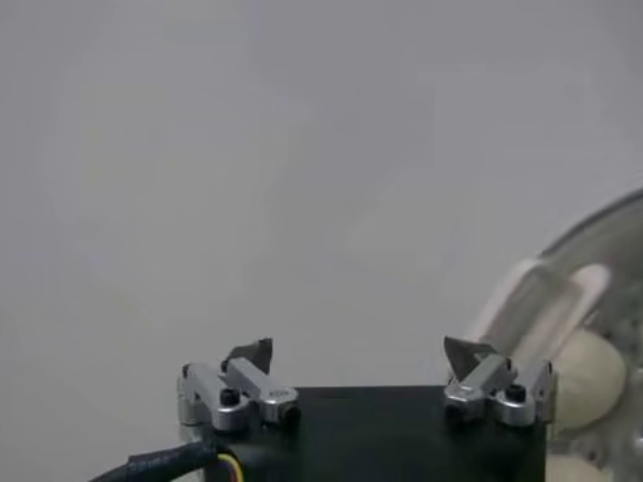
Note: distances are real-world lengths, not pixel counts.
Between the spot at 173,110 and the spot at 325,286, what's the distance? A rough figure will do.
315 mm

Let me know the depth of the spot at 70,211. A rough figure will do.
591 mm

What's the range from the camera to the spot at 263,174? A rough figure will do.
590 mm

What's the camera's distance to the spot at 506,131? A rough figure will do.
587 mm

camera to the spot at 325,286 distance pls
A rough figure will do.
590 mm

